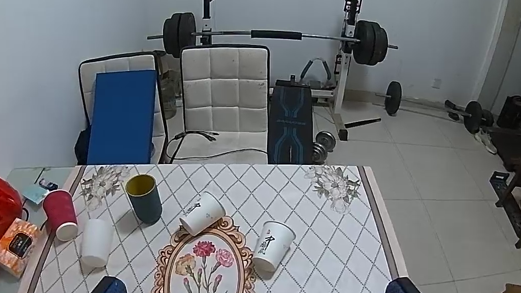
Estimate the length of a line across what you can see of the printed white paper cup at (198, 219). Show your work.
Actual size ≈ 9.8 cm
Endpoints: (186, 232), (218, 200)
Apparent size = √((218 - 186)² + (232 - 200)²) = 45 px
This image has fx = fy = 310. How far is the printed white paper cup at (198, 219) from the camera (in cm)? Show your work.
Depth = focal length · actual size / apparent size = 310 · 9.8 / 45 = 67.5 cm
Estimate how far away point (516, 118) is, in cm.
242.6
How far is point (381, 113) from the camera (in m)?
2.578
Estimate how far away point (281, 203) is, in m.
0.773
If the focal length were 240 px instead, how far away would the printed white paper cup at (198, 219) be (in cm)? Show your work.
Depth = focal length · actual size / apparent size = 240 · 9.8 / 45 = 52.3 cm
